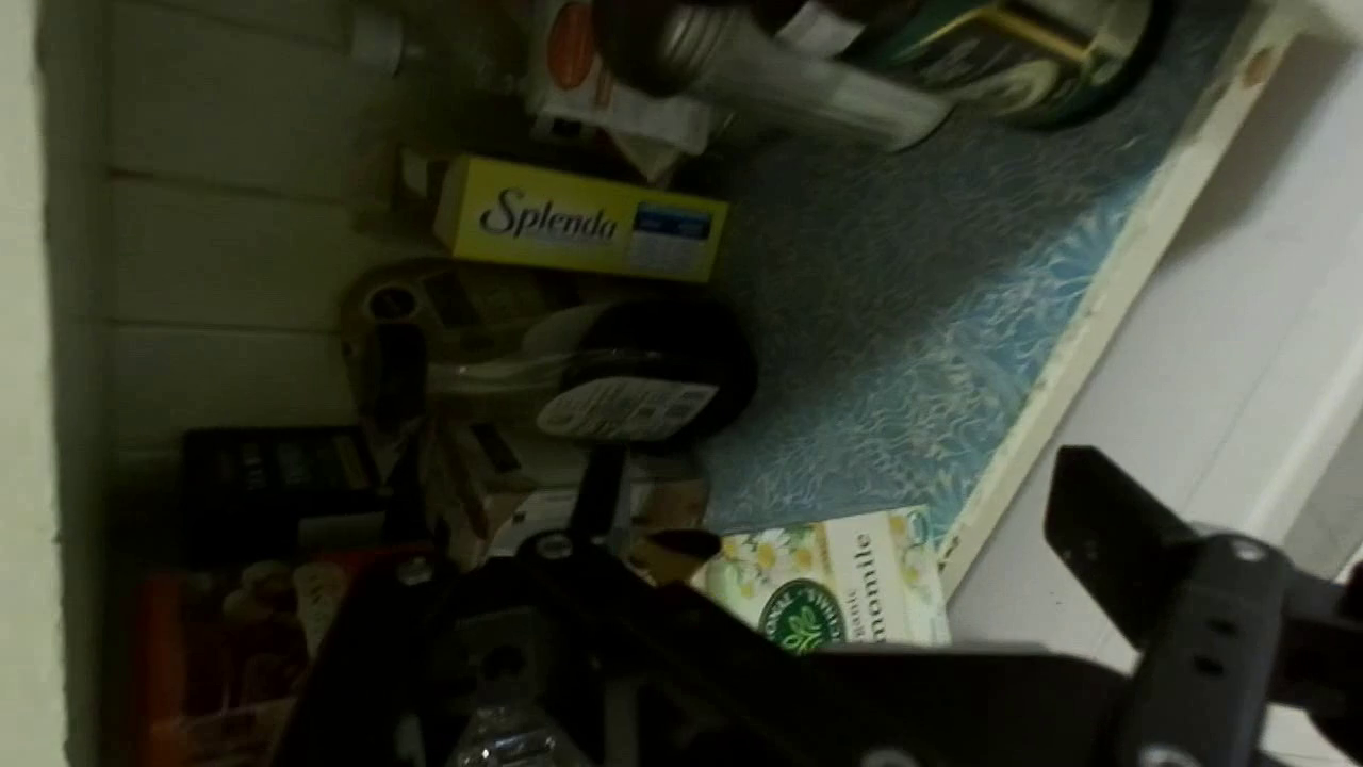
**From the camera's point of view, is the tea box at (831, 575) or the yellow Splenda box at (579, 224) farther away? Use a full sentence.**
Ranking the yellow Splenda box at (579, 224) and the tea box at (831, 575) by depth, the farther comes out as the yellow Splenda box.

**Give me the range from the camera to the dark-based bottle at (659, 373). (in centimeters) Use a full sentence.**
The z-distance from the camera to the dark-based bottle at (659, 373) is 37 cm.

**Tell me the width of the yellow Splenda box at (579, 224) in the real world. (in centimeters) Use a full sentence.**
The real width of the yellow Splenda box at (579, 224) is roughly 5 cm.

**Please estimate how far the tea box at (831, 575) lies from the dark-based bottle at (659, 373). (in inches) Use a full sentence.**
The tea box at (831, 575) and the dark-based bottle at (659, 373) are 5 in apart.

